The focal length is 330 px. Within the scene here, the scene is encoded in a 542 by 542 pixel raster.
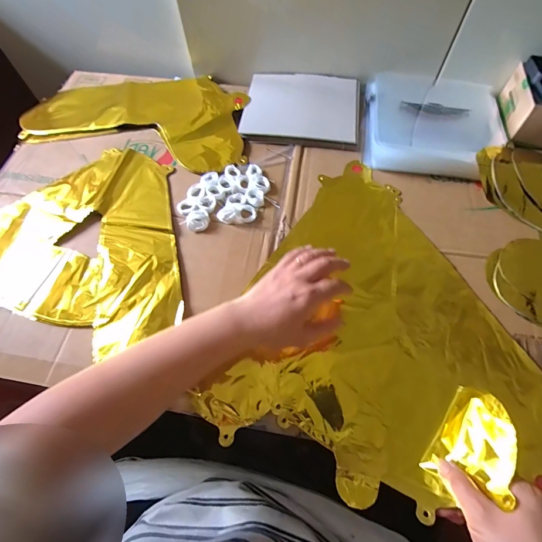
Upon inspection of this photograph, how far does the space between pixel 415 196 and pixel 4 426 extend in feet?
1.78

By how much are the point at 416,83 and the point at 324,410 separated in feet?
1.94

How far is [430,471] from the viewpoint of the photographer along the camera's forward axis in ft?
1.12

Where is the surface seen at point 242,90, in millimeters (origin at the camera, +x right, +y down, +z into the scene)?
(-56, -358, 631)

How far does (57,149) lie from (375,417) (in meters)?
0.65

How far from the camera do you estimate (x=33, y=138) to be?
584 millimetres

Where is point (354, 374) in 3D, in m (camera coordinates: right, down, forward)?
(0.095, 0.117, 0.383)

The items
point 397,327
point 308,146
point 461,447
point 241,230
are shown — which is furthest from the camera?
point 308,146

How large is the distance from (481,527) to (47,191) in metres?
0.65

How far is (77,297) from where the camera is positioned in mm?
428

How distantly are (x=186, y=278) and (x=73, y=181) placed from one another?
10.38 inches

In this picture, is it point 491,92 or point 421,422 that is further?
point 491,92

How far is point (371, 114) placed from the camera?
1.820ft

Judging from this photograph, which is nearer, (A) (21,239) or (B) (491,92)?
(A) (21,239)

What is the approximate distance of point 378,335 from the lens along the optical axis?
1.326 ft

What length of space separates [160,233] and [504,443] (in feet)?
1.49

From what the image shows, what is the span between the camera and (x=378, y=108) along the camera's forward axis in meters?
0.56

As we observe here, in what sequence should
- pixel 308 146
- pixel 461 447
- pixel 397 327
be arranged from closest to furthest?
1. pixel 461 447
2. pixel 397 327
3. pixel 308 146

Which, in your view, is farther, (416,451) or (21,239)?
(21,239)

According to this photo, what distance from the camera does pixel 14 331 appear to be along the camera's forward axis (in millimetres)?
421

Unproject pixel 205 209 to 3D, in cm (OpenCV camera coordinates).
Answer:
(-9.7, -9.3, 48.3)

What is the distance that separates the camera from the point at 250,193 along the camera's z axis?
1.620ft

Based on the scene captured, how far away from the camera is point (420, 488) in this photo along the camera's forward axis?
33.5cm
